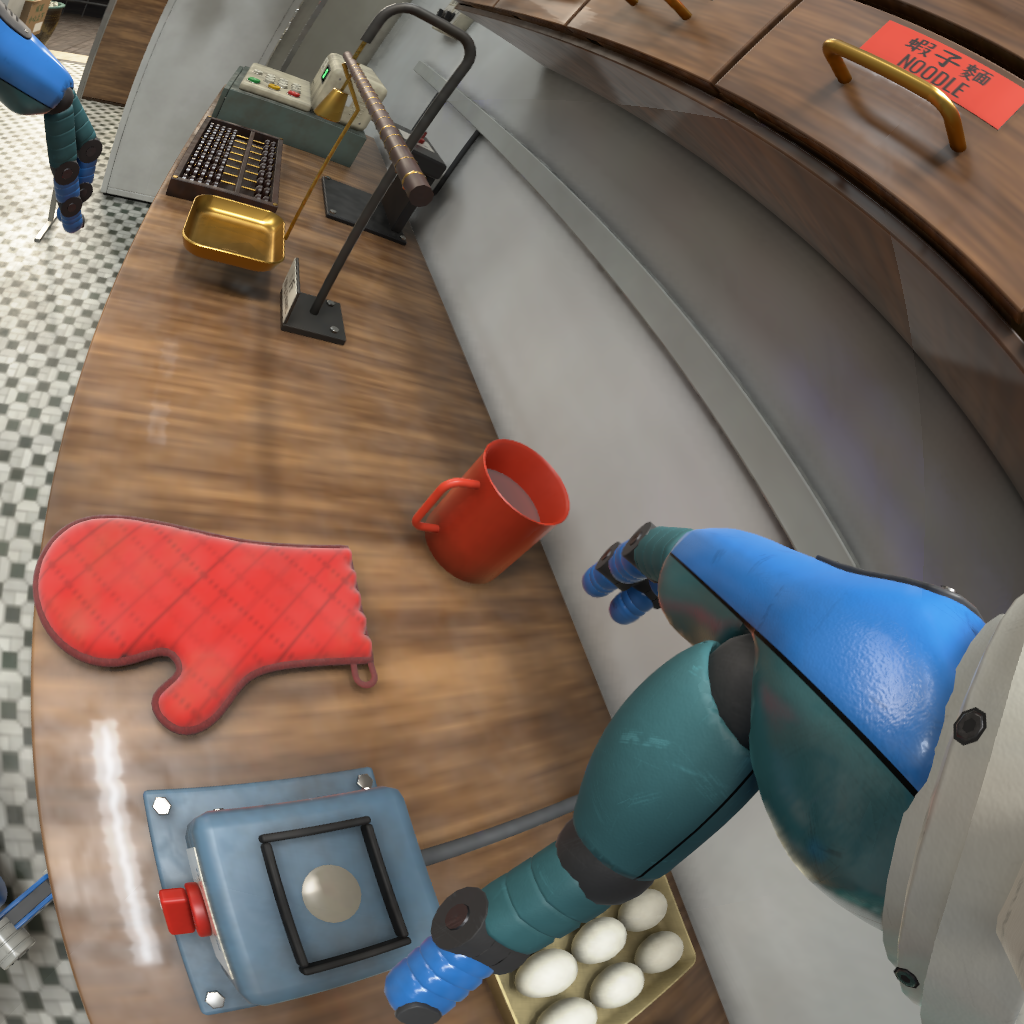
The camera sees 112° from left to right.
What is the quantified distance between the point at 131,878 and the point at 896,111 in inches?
26.49

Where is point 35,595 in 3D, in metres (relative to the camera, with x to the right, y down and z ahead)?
(-0.360, 0.063, 0.278)

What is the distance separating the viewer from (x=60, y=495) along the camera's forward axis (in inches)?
13.54

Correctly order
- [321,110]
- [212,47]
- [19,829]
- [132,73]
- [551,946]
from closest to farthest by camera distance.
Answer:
[551,946], [321,110], [19,829], [212,47], [132,73]

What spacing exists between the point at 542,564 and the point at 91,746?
1.843ft

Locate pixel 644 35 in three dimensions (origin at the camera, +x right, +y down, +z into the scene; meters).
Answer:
(0.116, -0.416, 0.315)

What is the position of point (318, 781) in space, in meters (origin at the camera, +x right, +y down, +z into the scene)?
(-0.151, 0.210, 0.354)

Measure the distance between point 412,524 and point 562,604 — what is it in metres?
0.238

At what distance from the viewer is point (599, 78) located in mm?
524

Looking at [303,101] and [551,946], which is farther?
[303,101]

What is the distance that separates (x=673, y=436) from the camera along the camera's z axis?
0.582m

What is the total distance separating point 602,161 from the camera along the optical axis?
695 millimetres

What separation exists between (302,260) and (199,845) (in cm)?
86.2

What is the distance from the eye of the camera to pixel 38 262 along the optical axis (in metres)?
1.281

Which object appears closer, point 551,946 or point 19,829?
point 551,946

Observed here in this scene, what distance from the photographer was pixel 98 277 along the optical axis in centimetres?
145.5

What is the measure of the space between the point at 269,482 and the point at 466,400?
395mm

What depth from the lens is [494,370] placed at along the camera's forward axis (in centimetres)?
84.7

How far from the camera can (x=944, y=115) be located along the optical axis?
0.137m

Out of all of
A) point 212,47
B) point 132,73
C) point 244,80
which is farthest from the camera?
point 132,73

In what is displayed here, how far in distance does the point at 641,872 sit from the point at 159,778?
0.371 metres

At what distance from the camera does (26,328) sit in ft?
3.771

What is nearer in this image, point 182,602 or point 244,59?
point 182,602
